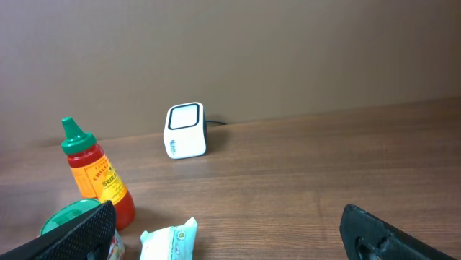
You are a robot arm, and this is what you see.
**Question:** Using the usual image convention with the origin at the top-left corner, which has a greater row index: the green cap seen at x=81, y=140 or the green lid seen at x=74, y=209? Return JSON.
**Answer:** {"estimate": "the green lid"}

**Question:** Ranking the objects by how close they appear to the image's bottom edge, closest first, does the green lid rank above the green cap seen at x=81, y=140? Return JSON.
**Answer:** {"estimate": "yes"}

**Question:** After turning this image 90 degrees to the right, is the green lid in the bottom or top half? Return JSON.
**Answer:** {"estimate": "top"}

